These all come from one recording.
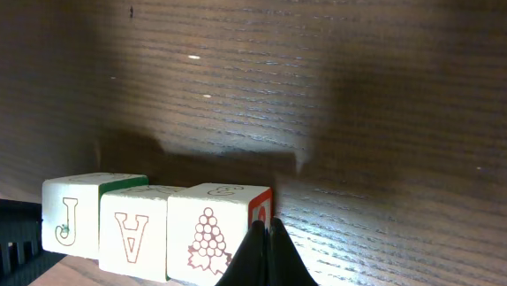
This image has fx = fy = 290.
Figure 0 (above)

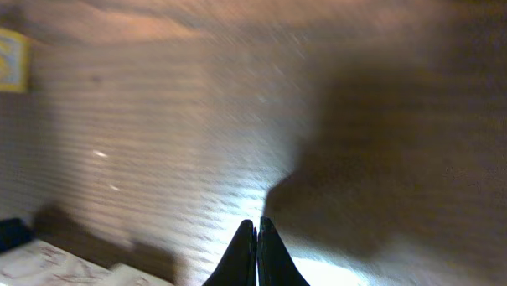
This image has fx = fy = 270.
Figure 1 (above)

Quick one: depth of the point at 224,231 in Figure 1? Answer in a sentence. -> That's 4.4 inches.
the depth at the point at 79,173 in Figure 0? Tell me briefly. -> 5.9 inches or so.
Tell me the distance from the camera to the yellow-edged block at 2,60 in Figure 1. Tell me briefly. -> Roughly 5.2 inches.
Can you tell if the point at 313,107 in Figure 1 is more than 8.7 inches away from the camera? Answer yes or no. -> no
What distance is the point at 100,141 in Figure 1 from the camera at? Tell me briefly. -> Depth: 5.1 inches.
